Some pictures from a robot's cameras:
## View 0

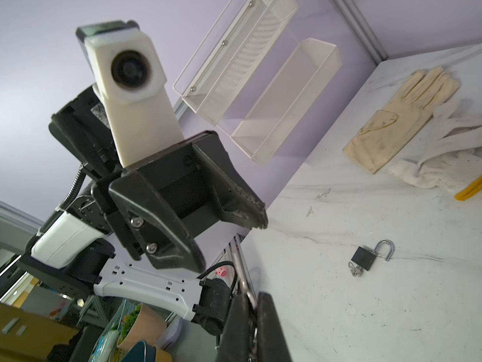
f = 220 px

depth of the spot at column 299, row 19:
629 mm.
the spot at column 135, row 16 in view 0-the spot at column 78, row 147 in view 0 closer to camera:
The spot at column 78, row 147 in view 0.
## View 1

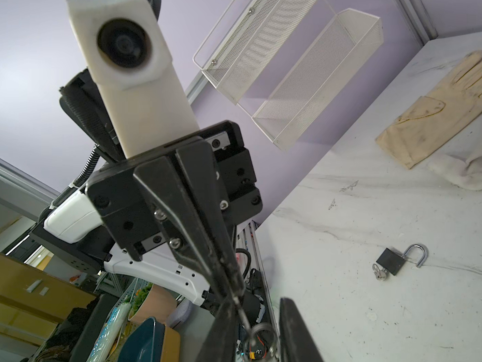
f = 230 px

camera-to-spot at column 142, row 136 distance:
141 mm.
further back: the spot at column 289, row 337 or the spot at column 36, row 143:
The spot at column 36, row 143.
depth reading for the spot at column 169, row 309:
837 mm.
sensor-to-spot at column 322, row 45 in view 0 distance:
545 mm.
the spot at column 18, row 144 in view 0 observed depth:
600 mm.
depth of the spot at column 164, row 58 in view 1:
117 mm.
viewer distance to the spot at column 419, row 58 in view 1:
569 mm.
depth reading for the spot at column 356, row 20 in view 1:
509 mm.
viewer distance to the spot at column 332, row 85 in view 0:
701 mm.
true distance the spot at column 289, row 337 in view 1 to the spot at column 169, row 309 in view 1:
896 mm.
